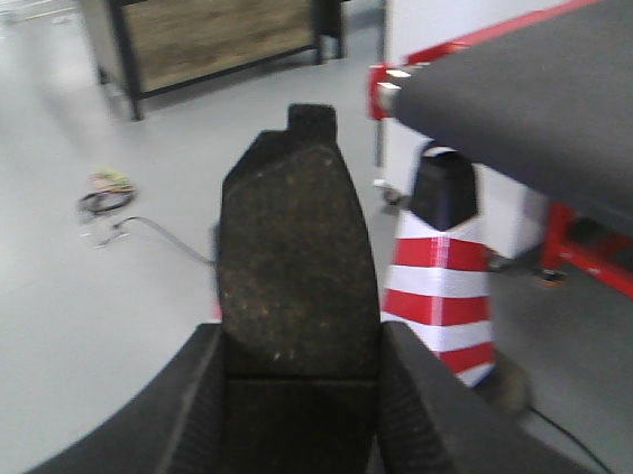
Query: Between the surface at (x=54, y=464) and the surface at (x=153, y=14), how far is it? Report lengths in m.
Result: 2.75 meters.
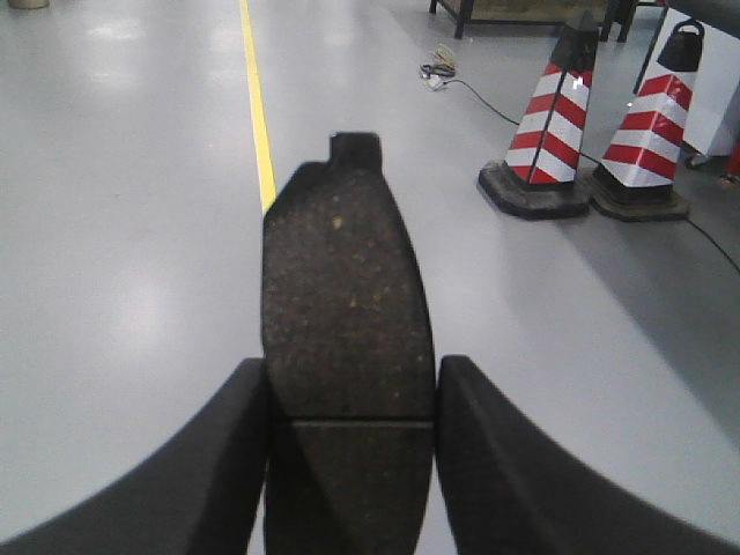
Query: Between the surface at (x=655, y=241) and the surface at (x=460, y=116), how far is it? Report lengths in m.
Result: 1.13 meters.
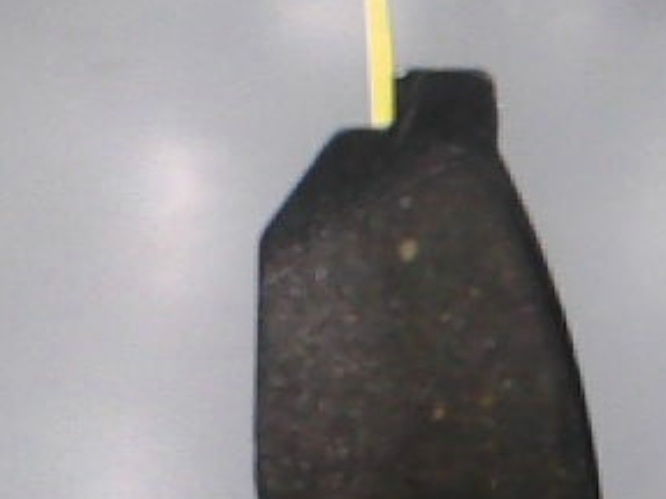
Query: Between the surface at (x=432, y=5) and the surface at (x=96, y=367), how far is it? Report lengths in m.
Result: 1.58 meters.
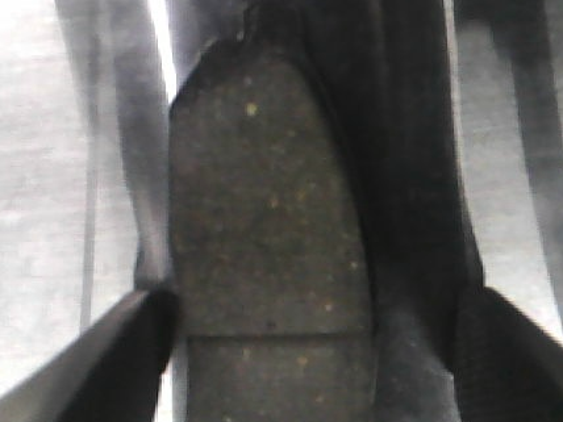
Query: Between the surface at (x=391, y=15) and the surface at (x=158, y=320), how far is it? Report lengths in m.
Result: 0.07 meters.
